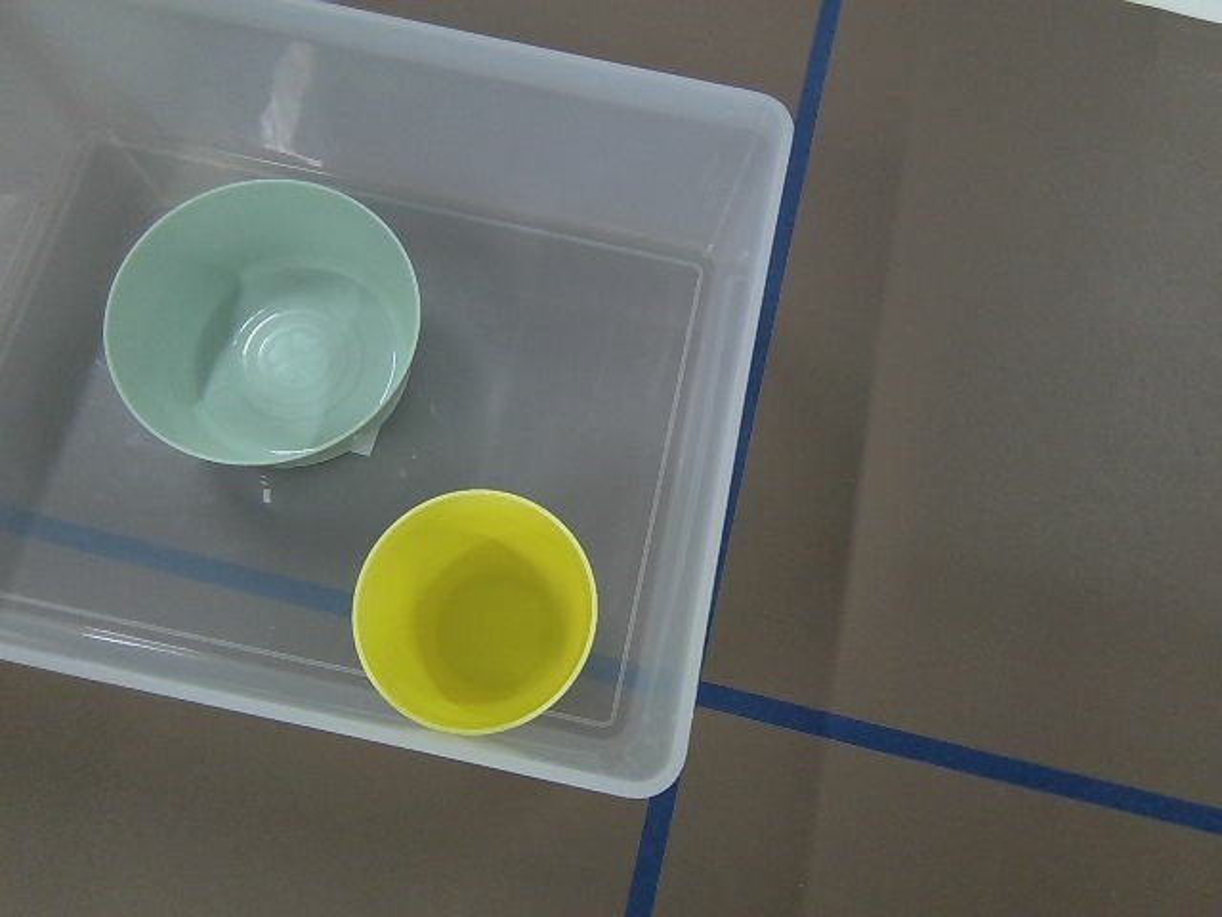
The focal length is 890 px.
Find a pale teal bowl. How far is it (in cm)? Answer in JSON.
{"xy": [260, 333], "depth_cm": 38.7}
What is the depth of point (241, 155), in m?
0.41
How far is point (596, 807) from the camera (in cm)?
34.4
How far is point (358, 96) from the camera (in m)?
0.36
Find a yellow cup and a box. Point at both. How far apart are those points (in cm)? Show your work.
Yellow cup: at (478, 597), depth ≈ 36.0 cm
Box: at (579, 205), depth ≈ 39.4 cm
Gap in the image plane ≈ 17.3 cm
Depth gap = 39.4 − 36.0 = 3.4 cm
Straight-line distance = √(gap in the image plane² + depth gap²) = √(17.3² + 3.4²) = 17.6 cm
